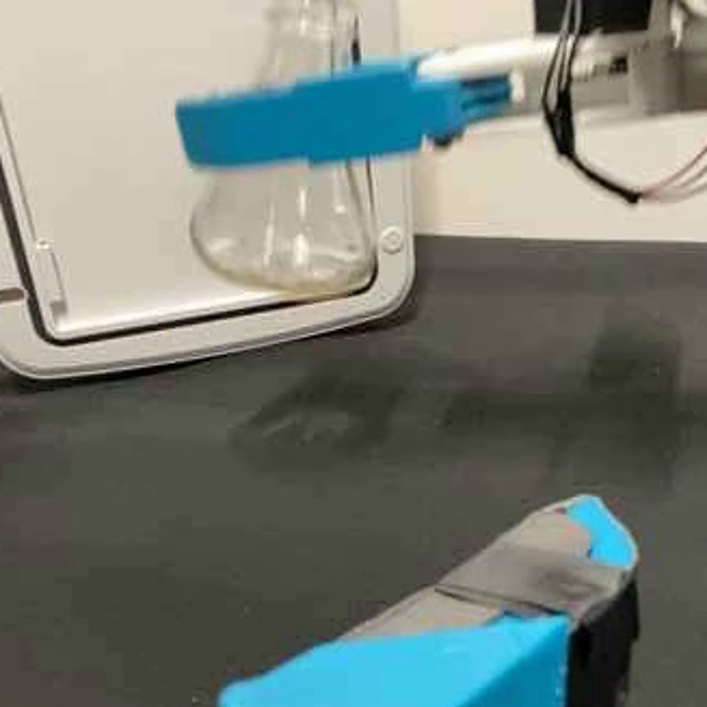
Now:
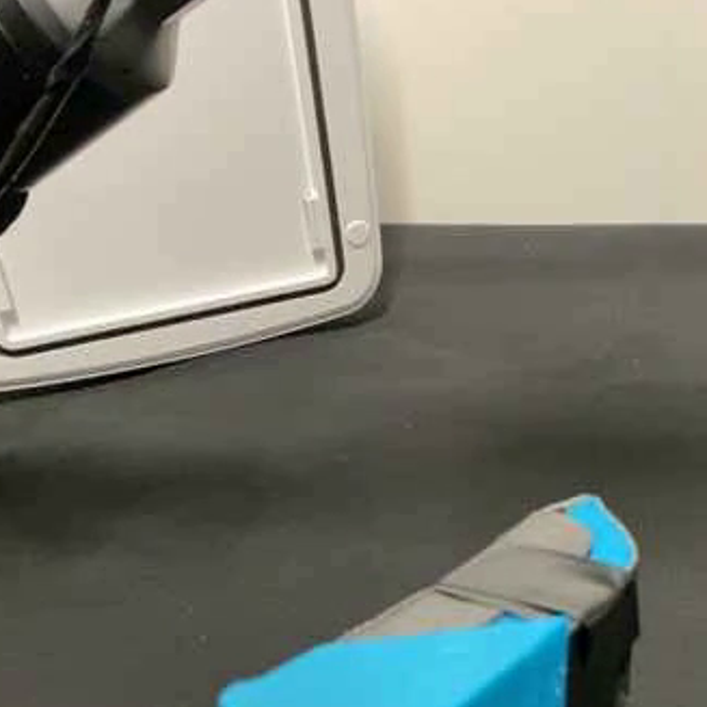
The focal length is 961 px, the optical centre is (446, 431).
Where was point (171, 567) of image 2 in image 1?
[214, 547]
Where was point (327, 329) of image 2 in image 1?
[360, 331]
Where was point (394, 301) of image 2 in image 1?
[424, 306]
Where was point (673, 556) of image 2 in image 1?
[693, 551]
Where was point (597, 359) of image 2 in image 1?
[619, 367]
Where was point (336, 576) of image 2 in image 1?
[370, 559]
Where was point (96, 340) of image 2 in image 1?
[139, 333]
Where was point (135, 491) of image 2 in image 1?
[176, 476]
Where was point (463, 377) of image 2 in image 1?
[490, 379]
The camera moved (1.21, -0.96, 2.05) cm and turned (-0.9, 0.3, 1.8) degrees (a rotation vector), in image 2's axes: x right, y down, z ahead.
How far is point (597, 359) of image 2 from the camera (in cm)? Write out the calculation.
In image 1: (619, 367)
Lens distortion: small
Corrected for the turn = (619, 367) rotated by (0.9, -0.3, -1.8) degrees = (612, 347)
Disparity in x = 612 − 597 = 15 px
Pixels from centre = 612 − 446 = 166 px
Depth = (focal length × move right − pixels from centre × move ahead) ÷ disparity = (961 × 1.21 − 166 × 2.05) ÷ 15 = (1162.81 − 340.3) ÷ 15 = 822.51 ÷ 15 = 54.8 cm
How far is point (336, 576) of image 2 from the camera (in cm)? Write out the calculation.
In image 1: (370, 559)
Lens distortion: small
Corrected for the turn = (370, 559) rotated by (0.9, -0.3, -1.8) degrees = (369, 546)
Disparity in x = 369 − 336 = 33 px
Pixels from centre = 369 − 446 = -77 px
Depth = (focal length × move right − pixels from centre × move ahead) ÷ disparity = (961 × 1.21 − (-77) × 2.05) ÷ 33 = (1162.81 − (-157.85)) ÷ 33 = 1320.66 ÷ 33 = 40.0 cm
